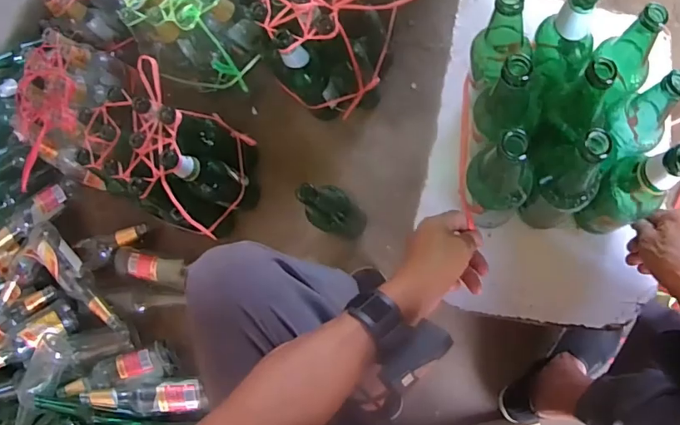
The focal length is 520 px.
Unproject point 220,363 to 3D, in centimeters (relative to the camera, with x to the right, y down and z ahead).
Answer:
(-10.9, 13.6, 44.0)

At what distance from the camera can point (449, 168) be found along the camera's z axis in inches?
24.71

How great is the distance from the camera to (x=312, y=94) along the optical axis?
2.746 feet

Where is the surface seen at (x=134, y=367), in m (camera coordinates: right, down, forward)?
(-0.383, 0.290, 0.863)

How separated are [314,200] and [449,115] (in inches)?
8.18

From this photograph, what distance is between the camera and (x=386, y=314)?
1.468ft

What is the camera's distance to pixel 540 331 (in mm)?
833

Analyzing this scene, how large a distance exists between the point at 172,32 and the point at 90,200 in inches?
17.21

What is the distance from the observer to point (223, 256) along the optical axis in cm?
45.5

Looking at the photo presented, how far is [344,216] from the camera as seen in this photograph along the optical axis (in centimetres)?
74.7

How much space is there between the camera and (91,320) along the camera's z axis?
3.157 feet

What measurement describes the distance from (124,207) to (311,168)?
0.42 m

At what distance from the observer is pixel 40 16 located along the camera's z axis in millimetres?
1109

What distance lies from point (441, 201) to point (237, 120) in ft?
1.66

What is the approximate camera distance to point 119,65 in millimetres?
942

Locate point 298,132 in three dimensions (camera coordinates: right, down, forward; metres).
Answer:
(-0.079, -0.147, 0.954)

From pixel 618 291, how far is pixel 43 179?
3.657 ft
